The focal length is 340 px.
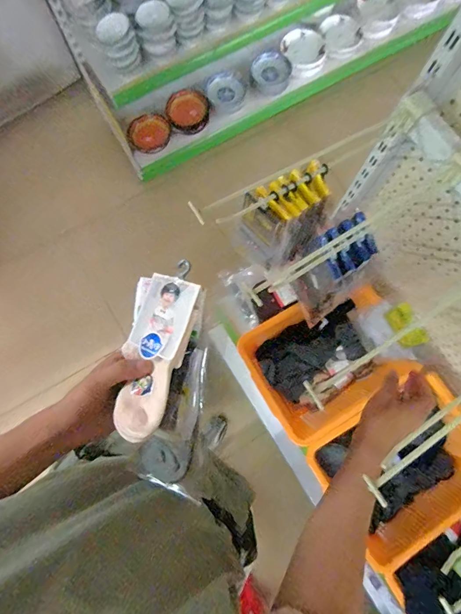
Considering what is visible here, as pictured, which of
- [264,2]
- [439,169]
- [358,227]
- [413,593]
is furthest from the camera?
[264,2]

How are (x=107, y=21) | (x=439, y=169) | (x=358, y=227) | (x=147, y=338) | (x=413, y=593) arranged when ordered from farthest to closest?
(x=107, y=21) → (x=413, y=593) → (x=439, y=169) → (x=358, y=227) → (x=147, y=338)

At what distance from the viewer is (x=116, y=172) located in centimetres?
166.7

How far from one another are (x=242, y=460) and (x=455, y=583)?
2.363 ft

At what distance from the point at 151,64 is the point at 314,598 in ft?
4.743

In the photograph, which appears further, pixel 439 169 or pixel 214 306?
pixel 214 306

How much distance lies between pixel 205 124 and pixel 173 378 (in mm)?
1463

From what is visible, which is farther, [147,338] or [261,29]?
[261,29]

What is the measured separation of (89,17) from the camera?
1016 mm

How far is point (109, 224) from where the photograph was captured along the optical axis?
1.636m

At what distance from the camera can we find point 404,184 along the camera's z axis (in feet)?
2.165

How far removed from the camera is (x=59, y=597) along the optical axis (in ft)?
0.754

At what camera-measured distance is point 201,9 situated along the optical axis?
1.101 m

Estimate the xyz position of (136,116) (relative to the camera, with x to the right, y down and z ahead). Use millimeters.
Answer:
(-404, -821, 1468)

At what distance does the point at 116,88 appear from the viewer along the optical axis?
123.2 cm

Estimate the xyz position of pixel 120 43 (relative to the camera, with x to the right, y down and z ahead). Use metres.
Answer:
(-0.348, -0.836, 1.083)

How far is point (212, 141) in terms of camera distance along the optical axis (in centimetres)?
152.7

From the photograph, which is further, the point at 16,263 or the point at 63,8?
the point at 16,263

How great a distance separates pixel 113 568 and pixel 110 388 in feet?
0.495

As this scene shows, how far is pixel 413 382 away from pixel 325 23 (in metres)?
1.646

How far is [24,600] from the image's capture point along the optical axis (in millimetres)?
216

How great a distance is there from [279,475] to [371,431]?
0.565 metres

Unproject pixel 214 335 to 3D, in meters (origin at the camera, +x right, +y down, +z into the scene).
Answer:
(-0.052, 0.094, 1.117)
